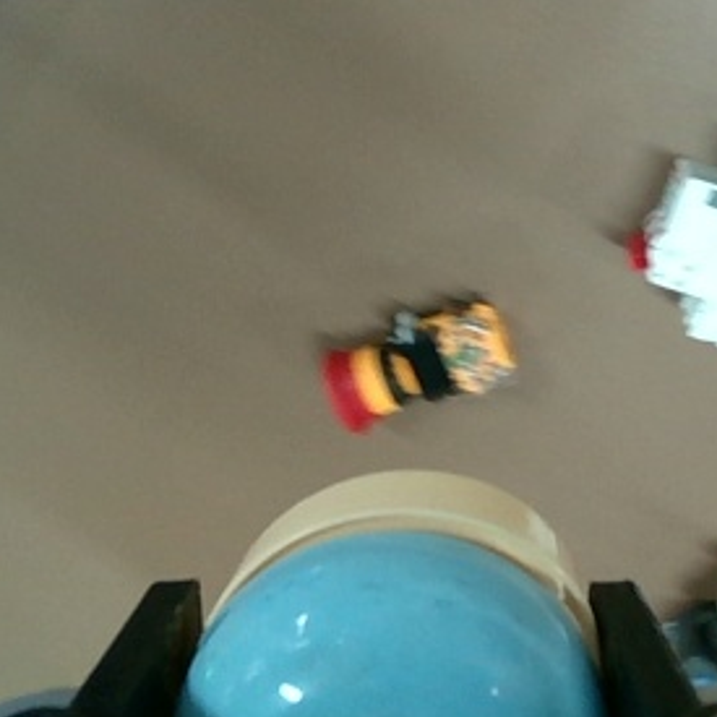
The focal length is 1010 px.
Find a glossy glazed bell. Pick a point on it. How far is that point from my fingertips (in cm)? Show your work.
Where the fingertips would meet: at (395, 619), depth ≈ 16.4 cm
Glossy glazed bell: at (389, 707), depth ≈ 11.7 cm
Ahead = object depth − fingertip depth = 11.7 − 16.4 = -4.7 cm
Right of the fingertips ≈ 0.2 cm
Down from the fingertips ≈ -0.6 cm
Straight-line distance = √(ahead² + right² + down²) = √((-4.7)² + 0.2² + (-0.6)²) = 4.7 cm
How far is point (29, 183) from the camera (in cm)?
44.8
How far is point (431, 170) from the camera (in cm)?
42.3
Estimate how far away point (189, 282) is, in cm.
45.3
